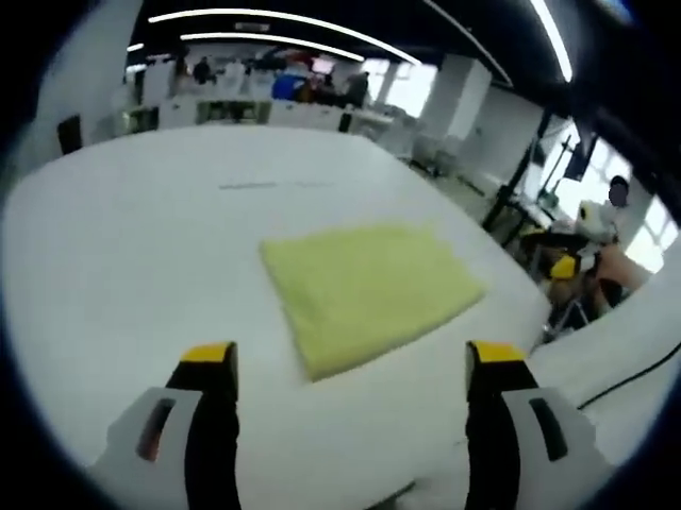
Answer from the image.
camera depth of the pale yellow garment located at (367, 289): 12.6 inches
distant one of the spot at pixel (431, 279), the spot at pixel (409, 88): the spot at pixel (409, 88)
real distance the pale yellow garment located at (367, 289) to the spot at pixel (464, 136): 181.8 inches
viewer distance to the spot at pixel (394, 274): 14.2 inches
